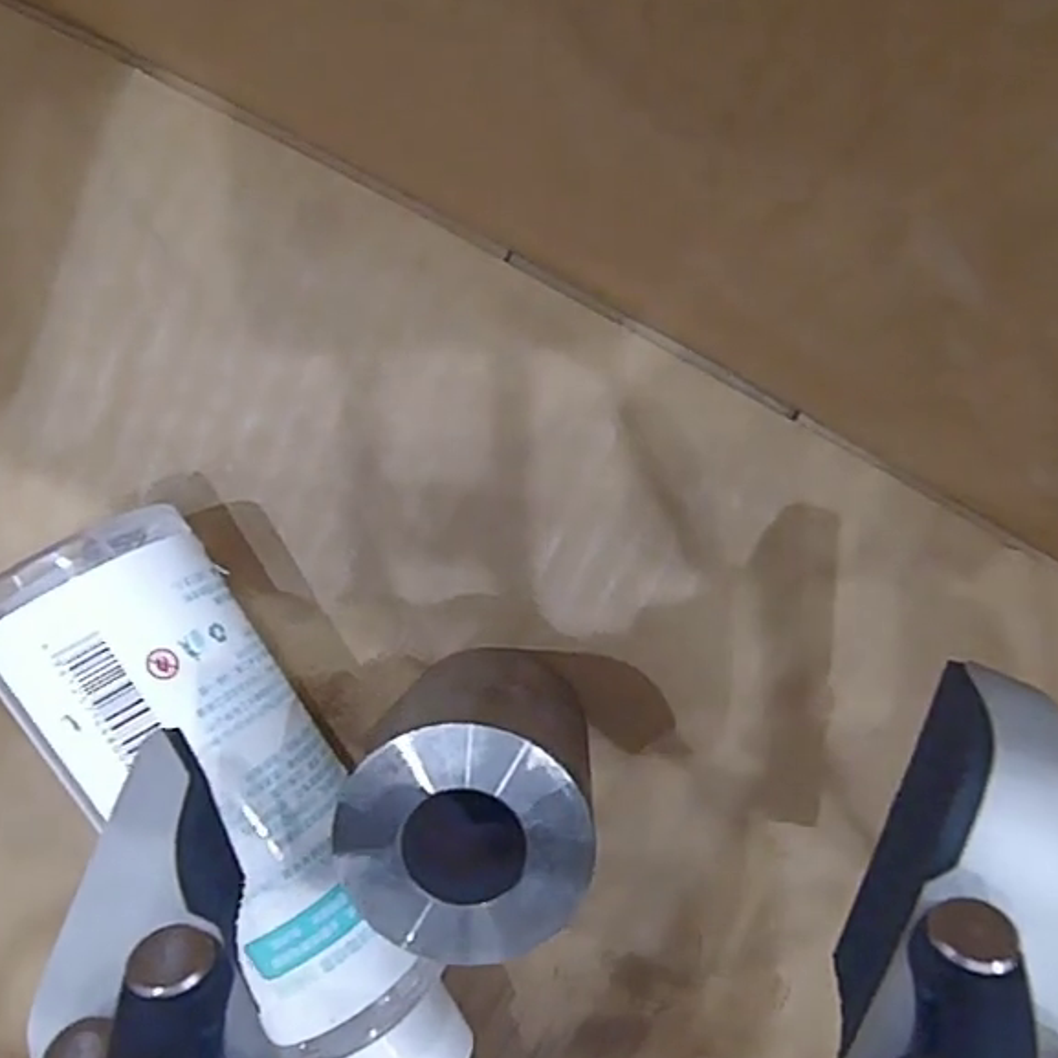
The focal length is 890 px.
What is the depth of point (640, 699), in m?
0.175
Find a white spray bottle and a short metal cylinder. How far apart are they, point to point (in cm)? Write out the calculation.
White spray bottle: at (132, 670), depth ≈ 13.4 cm
Short metal cylinder: at (462, 846), depth ≈ 13.3 cm
Offset across the image ≈ 5.7 cm
Depth offset = 13.4 - 13.3 = 0.1 cm
Straight-line distance = √(offset across the image² + depth offset²) = √(5.7² + 0.1²) = 5.7 cm
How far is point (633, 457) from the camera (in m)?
0.164
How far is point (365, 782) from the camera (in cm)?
12.8
